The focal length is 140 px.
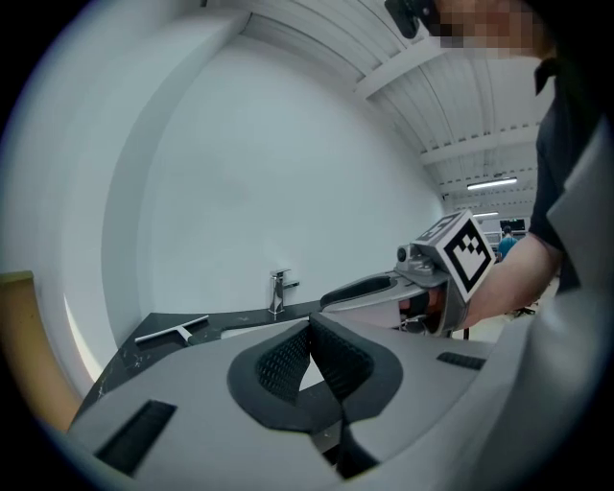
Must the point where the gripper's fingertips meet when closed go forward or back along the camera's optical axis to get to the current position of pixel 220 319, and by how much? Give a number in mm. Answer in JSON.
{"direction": "forward", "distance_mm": 324}

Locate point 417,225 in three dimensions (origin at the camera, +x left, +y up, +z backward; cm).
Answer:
(-139.8, 24.7, -158.1)

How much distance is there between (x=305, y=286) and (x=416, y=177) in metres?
2.27

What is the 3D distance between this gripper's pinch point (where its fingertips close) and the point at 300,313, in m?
0.52

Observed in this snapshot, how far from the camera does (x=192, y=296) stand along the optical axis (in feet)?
1.43

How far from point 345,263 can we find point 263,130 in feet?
2.73

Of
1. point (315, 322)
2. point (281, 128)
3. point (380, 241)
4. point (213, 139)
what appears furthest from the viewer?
point (380, 241)

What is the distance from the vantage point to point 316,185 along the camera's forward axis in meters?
0.73

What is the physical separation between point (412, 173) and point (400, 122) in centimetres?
81.4

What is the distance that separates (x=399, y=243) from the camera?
4.109 feet

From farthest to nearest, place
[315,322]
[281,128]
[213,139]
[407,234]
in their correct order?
[407,234]
[281,128]
[213,139]
[315,322]

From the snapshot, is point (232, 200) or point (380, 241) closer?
point (232, 200)

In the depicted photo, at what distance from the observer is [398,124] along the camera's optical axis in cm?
155.5

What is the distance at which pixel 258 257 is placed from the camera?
0.57m

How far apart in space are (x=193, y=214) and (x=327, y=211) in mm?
622

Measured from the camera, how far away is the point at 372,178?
103.1 cm

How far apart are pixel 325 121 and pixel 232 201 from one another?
81.7cm

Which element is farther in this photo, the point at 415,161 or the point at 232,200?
the point at 415,161

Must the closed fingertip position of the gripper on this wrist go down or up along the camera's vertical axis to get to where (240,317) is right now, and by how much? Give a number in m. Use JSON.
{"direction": "down", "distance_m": 0.216}

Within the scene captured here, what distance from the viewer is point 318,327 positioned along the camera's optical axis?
0.302ft

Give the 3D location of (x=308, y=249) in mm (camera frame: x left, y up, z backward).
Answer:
(-2, -23, -703)

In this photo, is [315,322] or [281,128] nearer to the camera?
[315,322]

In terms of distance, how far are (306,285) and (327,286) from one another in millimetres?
137

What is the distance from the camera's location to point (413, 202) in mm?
1520

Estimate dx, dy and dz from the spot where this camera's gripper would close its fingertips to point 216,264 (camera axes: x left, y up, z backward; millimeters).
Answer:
(349, -18, -375)

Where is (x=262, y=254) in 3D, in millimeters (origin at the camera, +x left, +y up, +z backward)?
(189, -39, -583)

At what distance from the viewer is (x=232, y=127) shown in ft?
1.60
